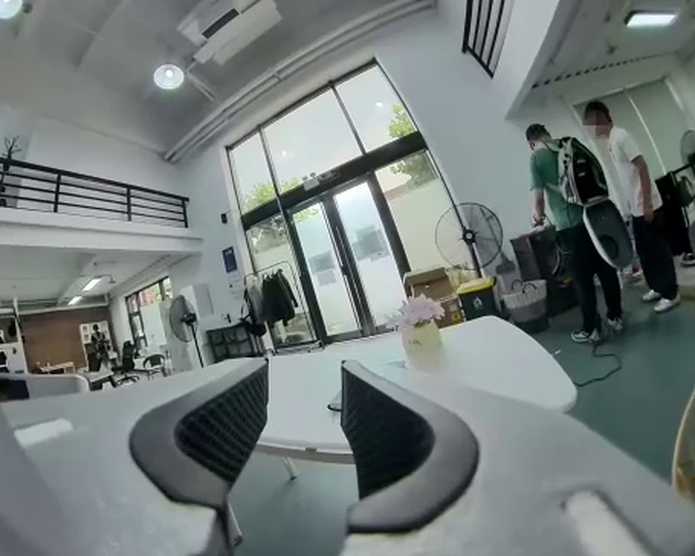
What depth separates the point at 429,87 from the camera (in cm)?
270.7

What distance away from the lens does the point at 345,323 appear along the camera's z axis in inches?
146.02

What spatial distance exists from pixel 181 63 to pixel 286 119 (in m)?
2.380

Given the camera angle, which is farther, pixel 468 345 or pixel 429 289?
pixel 429 289

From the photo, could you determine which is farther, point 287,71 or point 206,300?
point 206,300

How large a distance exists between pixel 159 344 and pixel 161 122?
5.690 metres

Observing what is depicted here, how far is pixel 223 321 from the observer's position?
392.0 cm

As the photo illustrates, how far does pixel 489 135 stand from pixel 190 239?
5271 mm

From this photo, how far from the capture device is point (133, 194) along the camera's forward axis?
2.925 m

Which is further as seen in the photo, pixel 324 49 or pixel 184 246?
pixel 184 246

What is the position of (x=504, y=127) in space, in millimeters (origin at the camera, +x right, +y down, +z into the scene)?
(2195, -1889, 2504)

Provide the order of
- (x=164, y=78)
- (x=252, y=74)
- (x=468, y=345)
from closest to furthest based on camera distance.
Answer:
(x=468, y=345)
(x=164, y=78)
(x=252, y=74)

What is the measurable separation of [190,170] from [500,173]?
18.894 feet

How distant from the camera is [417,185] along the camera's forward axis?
3223 millimetres

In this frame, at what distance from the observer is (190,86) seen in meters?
3.015

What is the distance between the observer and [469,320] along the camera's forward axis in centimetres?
240.3

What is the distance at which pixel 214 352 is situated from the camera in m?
3.760

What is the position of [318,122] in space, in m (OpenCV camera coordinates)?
(-0.428, -2.718, 3.513)

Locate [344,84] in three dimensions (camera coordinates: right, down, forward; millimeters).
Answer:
(82, -3396, 3309)

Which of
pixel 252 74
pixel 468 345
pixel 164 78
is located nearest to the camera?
pixel 468 345

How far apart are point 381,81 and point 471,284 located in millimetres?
3485

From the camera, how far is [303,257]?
3811 mm

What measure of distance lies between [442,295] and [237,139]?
4.701 metres
